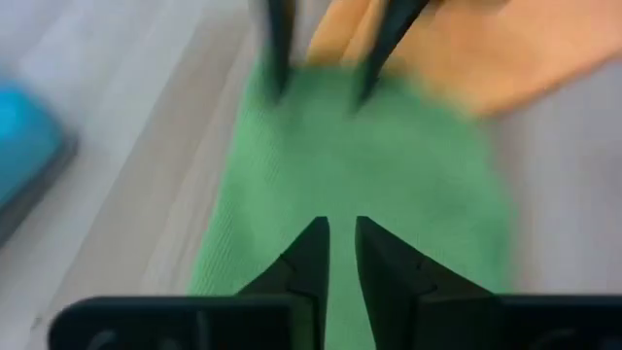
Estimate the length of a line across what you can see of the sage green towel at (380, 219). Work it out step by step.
True size ≈ 17.0 cm
Opposite edges: (225, 175), (507, 255)
Size in pixels = √((507 - 225)² + (255 - 175)²) = 293 px
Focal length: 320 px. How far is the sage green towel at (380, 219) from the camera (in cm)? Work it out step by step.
Distance from the camera = focal length · true size / size in pixels = 320 · 17.0 / 293 = 18.6 cm
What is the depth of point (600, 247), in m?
0.165
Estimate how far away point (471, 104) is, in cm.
20.9
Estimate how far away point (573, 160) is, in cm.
18.9
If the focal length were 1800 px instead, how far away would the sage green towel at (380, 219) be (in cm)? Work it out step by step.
Distance from the camera = focal length · true size / size in pixels = 1800 · 17.0 / 293 = 104.4 cm
